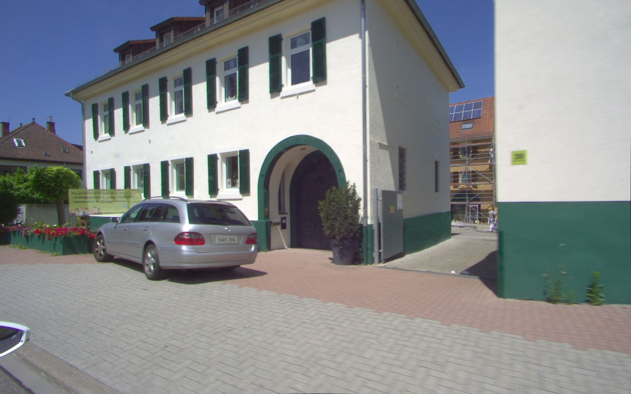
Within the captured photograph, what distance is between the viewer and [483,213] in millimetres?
34586

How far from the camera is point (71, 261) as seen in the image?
776cm

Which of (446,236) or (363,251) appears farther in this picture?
(446,236)

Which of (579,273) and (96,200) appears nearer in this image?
(579,273)

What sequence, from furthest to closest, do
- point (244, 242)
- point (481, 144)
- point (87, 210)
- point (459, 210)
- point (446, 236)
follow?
point (459, 210) → point (481, 144) → point (446, 236) → point (87, 210) → point (244, 242)

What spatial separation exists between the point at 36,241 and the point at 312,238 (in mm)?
8803

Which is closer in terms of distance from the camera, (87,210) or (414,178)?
(87,210)

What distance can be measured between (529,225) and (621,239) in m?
1.03

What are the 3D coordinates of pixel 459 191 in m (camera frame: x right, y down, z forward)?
(16.00, -1.19, 35.98)

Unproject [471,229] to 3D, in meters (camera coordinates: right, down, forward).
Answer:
(13.62, 2.18, 28.27)

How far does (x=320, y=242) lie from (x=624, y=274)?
356 inches

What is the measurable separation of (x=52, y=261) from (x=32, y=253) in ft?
5.30

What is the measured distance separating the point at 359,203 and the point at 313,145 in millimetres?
2564

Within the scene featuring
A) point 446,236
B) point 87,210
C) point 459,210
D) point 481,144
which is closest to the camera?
point 87,210

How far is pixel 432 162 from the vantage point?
15017 mm

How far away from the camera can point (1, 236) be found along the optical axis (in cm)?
1162

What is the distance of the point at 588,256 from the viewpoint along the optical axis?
4.45m

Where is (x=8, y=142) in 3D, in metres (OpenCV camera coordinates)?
(-31.92, -6.01, 33.50)

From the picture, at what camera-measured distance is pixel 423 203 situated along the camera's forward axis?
1376cm

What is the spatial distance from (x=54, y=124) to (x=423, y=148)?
4400 cm

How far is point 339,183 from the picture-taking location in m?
9.69

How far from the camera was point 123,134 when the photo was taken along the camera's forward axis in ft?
55.0

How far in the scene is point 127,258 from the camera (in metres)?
6.75
